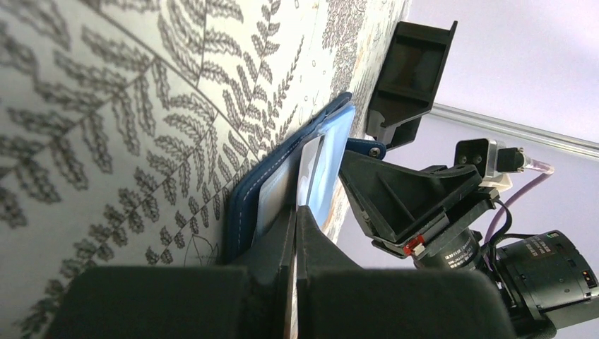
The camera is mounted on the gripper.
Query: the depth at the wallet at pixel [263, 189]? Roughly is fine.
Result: The wallet at pixel [263, 189] sits 0.11 m from the camera.
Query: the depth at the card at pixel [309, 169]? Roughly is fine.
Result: The card at pixel [309, 169] sits 0.16 m from the camera.
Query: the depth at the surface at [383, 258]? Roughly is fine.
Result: The surface at [383, 258] sits 0.74 m from the camera.
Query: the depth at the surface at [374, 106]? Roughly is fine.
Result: The surface at [374, 106] sits 0.41 m from the camera.
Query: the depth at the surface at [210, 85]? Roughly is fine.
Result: The surface at [210, 85] sits 0.07 m from the camera.
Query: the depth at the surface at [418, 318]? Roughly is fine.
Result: The surface at [418, 318] sits 0.03 m from the camera.
